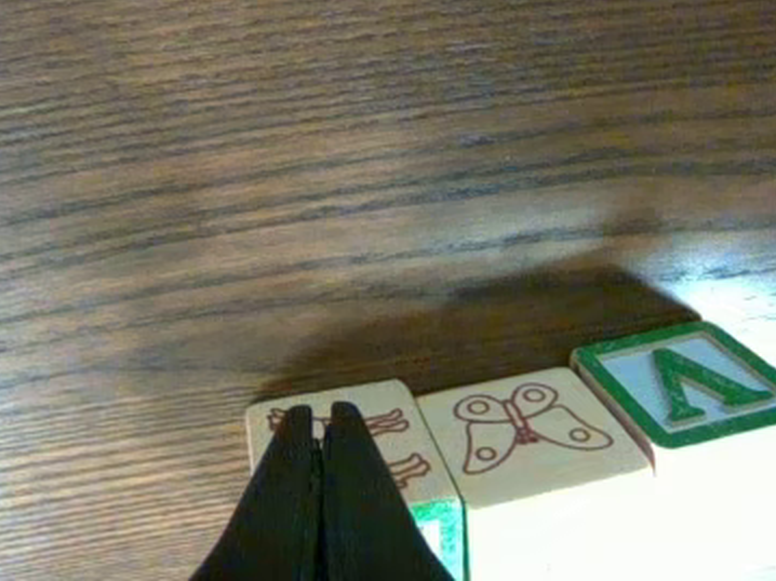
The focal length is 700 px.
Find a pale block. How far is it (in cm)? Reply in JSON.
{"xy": [545, 458], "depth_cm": 11.0}
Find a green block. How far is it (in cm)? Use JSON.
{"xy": [699, 389], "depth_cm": 11.8}
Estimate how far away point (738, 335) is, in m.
0.141
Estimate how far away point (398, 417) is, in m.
0.119
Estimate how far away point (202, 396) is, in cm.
12.5
